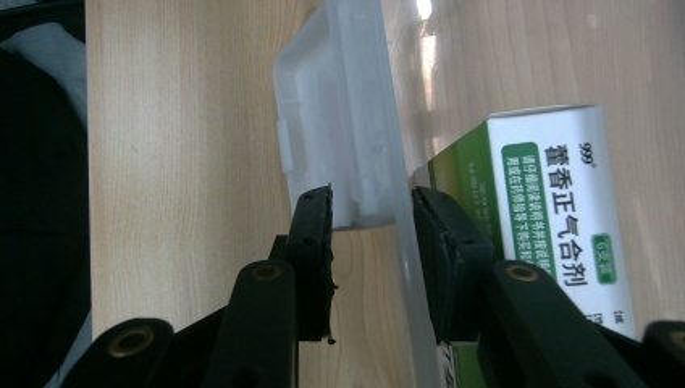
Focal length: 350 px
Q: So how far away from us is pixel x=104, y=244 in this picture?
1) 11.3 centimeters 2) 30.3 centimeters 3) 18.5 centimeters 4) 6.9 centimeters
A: 3
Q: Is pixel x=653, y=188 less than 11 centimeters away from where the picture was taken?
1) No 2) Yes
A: 1
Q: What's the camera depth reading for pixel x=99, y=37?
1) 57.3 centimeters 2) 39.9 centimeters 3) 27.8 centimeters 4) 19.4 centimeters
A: 4
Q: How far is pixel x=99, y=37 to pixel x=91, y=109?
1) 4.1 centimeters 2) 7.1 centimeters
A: 1
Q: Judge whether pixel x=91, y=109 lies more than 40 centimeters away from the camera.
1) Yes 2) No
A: 2
